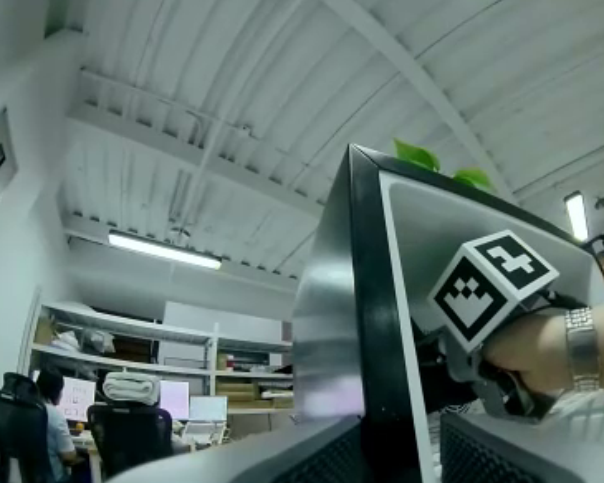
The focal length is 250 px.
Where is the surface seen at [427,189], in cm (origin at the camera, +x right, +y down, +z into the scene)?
(9.2, -4.3, 17.6)

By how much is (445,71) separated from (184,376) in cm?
394.5

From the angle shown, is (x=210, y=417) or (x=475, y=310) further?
(x=210, y=417)

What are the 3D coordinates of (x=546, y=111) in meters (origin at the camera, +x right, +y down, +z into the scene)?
(1.870, -1.245, 1.371)

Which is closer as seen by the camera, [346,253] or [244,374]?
[346,253]

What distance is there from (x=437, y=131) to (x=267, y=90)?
1349mm

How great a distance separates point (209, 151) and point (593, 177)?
3.871 meters

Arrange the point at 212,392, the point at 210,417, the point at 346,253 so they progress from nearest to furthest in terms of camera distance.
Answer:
1. the point at 346,253
2. the point at 210,417
3. the point at 212,392

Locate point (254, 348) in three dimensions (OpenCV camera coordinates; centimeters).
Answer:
(-75.3, 148.8, 353.9)

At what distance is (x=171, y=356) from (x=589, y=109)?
540.3 centimetres

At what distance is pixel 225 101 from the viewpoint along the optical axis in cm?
181.0

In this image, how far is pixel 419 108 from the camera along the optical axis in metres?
1.724

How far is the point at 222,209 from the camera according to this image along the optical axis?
2893 mm

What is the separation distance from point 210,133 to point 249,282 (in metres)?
2.258

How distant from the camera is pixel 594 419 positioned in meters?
0.129

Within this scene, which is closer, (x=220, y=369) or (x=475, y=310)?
(x=475, y=310)

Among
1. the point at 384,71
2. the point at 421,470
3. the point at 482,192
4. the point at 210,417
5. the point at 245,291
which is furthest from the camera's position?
the point at 245,291

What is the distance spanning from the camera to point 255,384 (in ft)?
9.888

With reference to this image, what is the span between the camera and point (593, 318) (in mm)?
84

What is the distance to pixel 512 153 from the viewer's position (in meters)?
1.782

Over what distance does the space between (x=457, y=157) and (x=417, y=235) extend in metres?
2.325

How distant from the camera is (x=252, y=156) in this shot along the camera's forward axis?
2.318 metres

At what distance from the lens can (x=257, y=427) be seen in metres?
2.903
